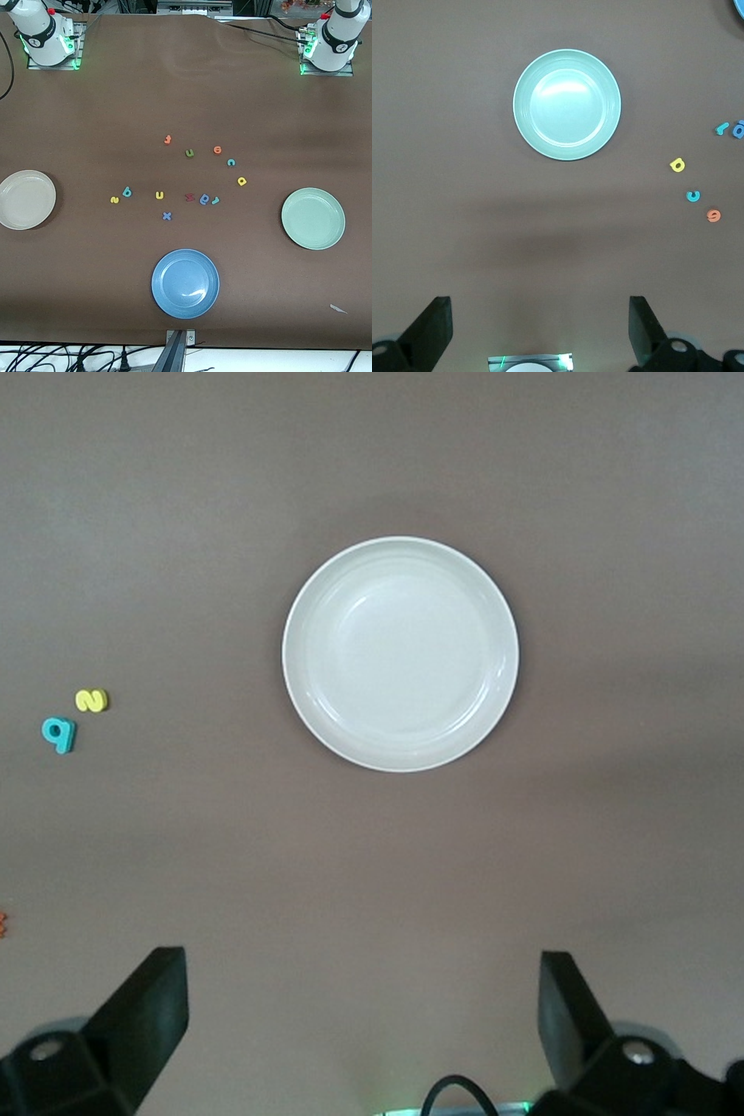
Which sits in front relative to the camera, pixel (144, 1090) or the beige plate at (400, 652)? Pixel (144, 1090), by the look of it.
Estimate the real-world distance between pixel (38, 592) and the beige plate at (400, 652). Roughly 0.320 metres.
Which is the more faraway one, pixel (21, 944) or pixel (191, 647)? I'd go with pixel (21, 944).
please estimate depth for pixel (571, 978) 0.128 metres or so.
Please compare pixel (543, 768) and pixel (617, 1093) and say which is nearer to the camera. Pixel (617, 1093) is closer.
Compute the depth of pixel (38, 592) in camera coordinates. It's roughly 0.536 metres from the lens.
